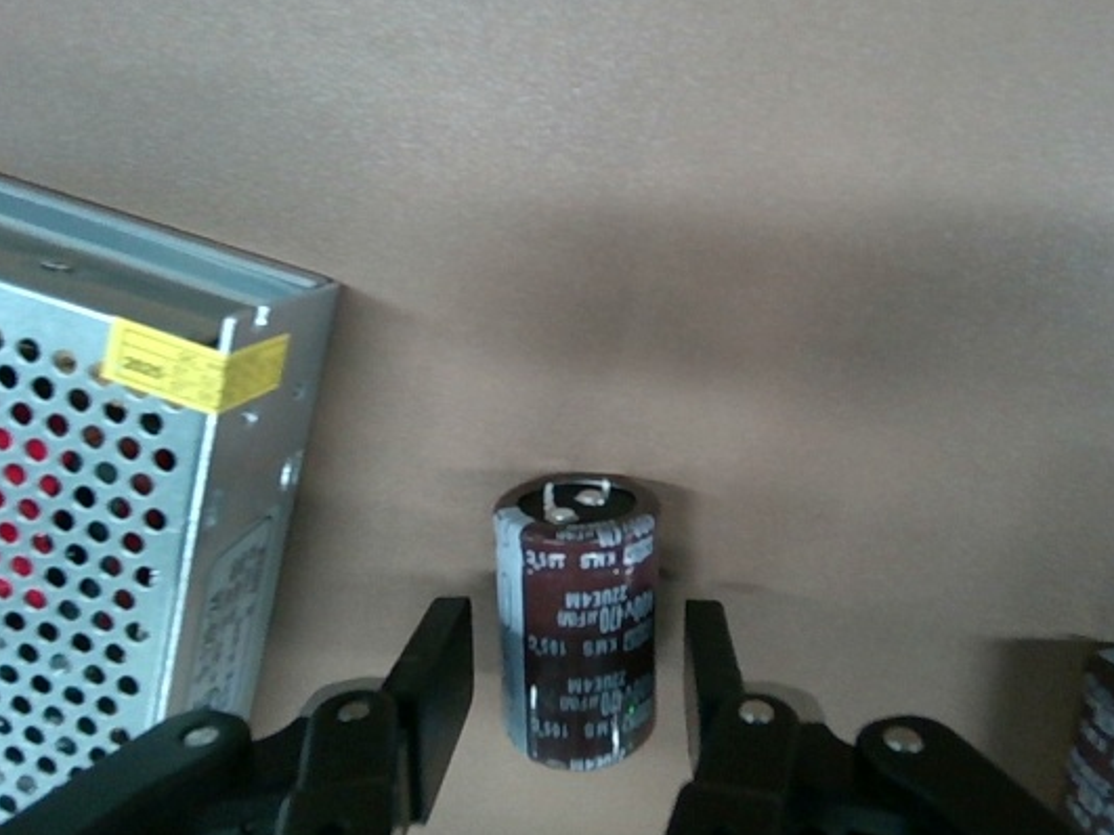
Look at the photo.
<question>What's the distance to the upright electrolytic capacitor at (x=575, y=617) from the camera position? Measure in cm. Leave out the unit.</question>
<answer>14</answer>
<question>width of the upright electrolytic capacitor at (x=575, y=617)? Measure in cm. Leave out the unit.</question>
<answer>3</answer>
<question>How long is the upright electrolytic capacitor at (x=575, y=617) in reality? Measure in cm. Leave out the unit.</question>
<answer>5</answer>
